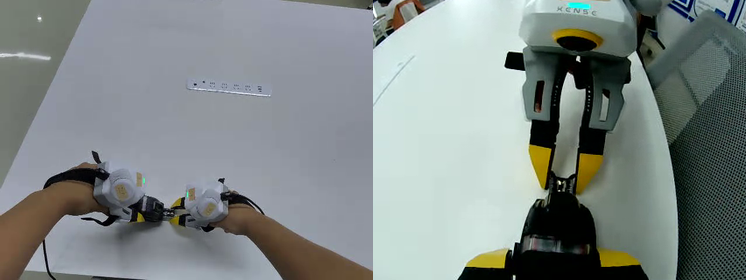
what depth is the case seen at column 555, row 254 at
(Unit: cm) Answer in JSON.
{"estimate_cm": 7.8}
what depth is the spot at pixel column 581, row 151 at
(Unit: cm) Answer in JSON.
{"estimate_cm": 16.6}
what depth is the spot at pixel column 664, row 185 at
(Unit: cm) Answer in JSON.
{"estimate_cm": 19.4}
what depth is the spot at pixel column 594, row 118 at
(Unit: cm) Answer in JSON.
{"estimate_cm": 15.6}
